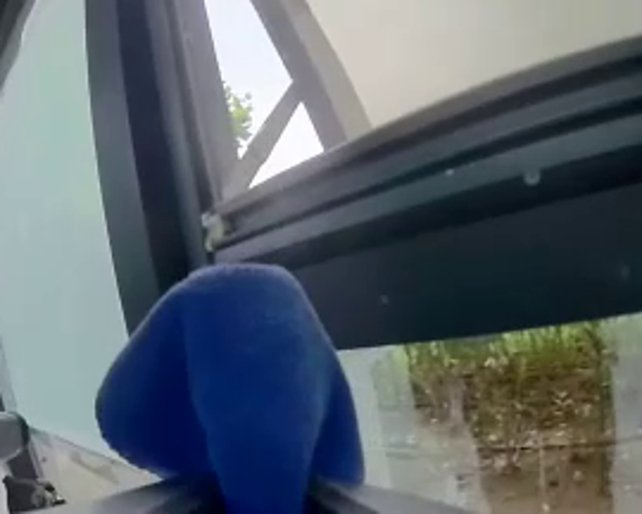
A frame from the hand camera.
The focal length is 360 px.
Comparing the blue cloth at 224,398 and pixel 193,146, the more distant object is pixel 193,146.
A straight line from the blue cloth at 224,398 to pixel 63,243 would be 812mm long.
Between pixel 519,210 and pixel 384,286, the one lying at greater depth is pixel 384,286.
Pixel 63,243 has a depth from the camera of 681mm.
